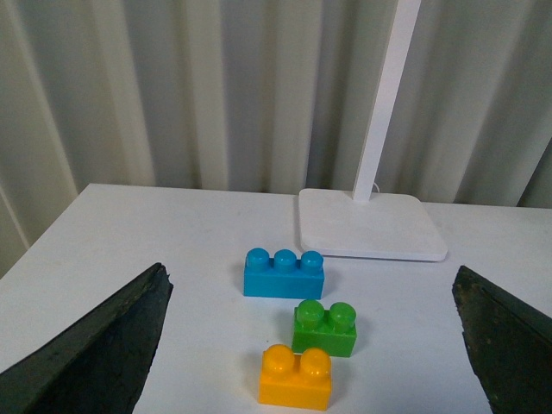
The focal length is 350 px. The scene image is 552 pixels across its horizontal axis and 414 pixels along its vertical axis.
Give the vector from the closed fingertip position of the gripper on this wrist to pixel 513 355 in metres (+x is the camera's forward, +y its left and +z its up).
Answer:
(-0.025, -0.043, -0.014)

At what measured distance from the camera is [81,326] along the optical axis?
0.071 meters

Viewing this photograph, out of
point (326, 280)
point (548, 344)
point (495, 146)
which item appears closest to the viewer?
point (548, 344)

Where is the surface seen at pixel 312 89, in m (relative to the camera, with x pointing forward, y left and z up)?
(0.578, -0.063, 0.206)

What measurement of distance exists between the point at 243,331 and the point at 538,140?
0.614 meters

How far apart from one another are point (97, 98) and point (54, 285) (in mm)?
347

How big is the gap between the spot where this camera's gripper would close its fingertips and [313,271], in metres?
0.313

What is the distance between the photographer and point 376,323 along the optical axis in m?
0.406

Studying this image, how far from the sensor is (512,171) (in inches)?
25.78

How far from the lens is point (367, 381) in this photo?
34.2 cm

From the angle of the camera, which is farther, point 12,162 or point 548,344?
point 12,162

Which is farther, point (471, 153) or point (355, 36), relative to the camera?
point (471, 153)

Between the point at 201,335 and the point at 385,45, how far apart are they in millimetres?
441

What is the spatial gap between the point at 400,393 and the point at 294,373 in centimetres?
11.7

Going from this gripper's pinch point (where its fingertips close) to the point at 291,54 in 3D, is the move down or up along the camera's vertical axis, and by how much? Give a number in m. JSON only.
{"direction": "up", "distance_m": 0.275}

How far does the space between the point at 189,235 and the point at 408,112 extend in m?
0.442

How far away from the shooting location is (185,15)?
0.541 meters

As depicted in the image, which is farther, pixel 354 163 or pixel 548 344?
pixel 354 163

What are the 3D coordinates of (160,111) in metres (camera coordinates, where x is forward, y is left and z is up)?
(0.623, 0.208, 0.182)

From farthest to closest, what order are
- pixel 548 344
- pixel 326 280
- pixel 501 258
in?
pixel 501 258, pixel 326 280, pixel 548 344

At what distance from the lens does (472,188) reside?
70.8cm

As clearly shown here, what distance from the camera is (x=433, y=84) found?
60.5cm

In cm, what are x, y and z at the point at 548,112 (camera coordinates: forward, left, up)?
(59.0, -47.4, 17.2)

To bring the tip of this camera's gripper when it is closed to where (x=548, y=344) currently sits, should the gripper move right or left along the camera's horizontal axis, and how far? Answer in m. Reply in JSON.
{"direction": "right", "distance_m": 0.044}

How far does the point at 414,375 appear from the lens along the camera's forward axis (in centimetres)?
35.1

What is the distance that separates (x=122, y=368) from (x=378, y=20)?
1.968ft

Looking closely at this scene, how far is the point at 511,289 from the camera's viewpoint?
47.7 centimetres
